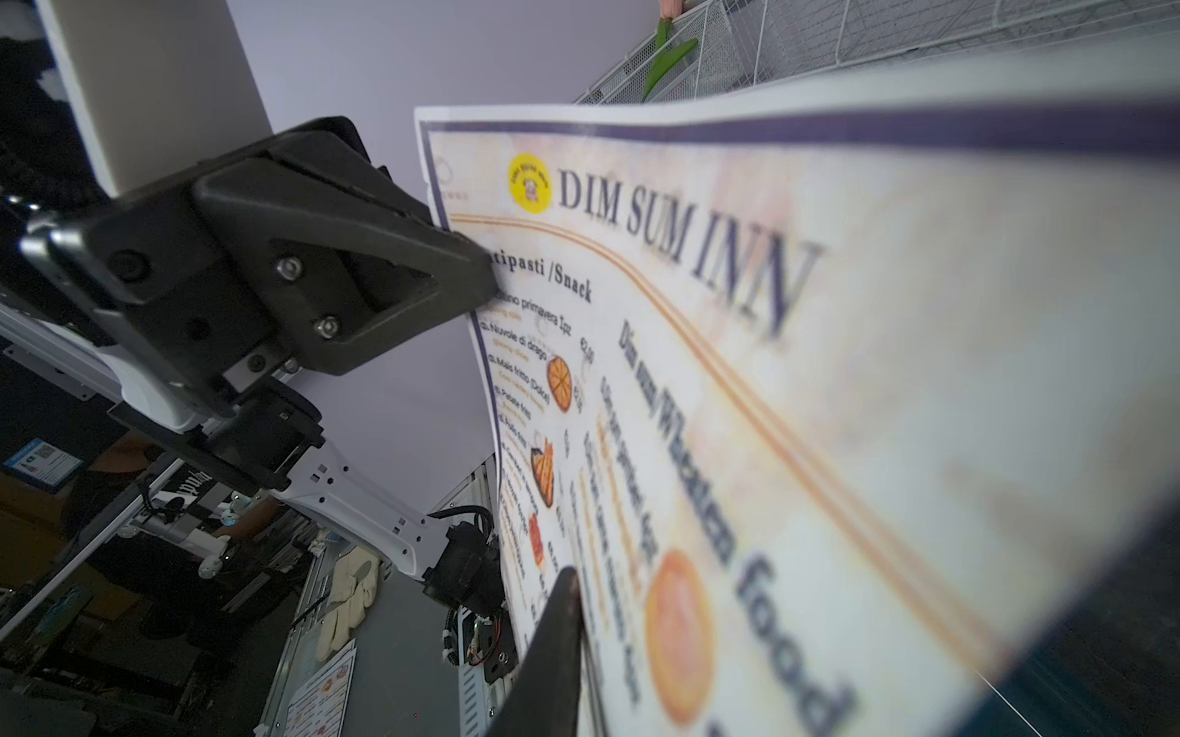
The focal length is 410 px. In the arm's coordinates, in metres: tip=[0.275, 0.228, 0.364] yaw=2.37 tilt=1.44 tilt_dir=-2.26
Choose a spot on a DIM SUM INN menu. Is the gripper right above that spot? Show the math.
DIM SUM INN menu: at (829, 331)
Spot straight below the gripper: (595, 593)
Gap right in the picture ≈ 0.061 m
Gap up in the picture ≈ -0.011 m, ignoring height (the point only appears above the landing spot because of the viewpoint)
Picture right, in the arm's axes = (cos(yaw), sin(yaw)) = (cos(2.37), sin(2.37)) = (-0.717, 0.697)
Picture up, in the arm's axes = (-sin(yaw), cos(yaw)) = (-0.697, -0.717)
Move = gap right * picture right + gap up * picture up = 0.061 * (-0.717, 0.697) + (-0.011) * (-0.697, -0.717) = (-0.036, 0.050) m
New position = tip + move = (0.275, 0.228) + (-0.036, 0.050) = (0.239, 0.278) m
Length of the move = sqrt((-0.036)^2 + 0.050^2) = 0.062 m
Lined up (within 0.02 m)? 0.062 >= 0.02, so no
